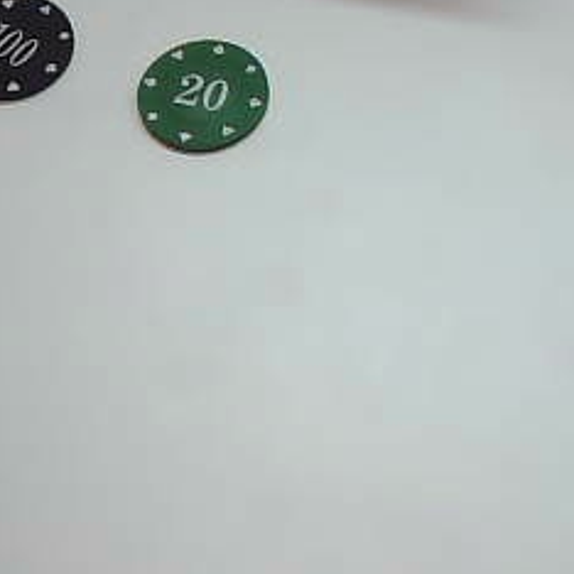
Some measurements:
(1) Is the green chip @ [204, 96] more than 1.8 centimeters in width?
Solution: yes
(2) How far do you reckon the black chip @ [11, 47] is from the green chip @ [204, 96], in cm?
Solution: 6.3
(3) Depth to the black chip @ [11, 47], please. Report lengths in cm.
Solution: 33.7
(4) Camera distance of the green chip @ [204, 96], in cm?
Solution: 32.5
